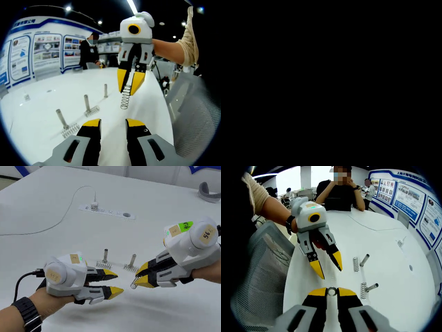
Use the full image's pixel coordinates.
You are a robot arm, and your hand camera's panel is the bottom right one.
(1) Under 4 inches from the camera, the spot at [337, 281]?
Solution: No.
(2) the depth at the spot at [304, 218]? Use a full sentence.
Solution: The camera sees the spot at [304, 218] at a depth of 5.6 inches.
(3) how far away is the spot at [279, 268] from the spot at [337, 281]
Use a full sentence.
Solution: The actual distance between the spot at [337, 281] and the spot at [279, 268] is close to 9.0 inches.
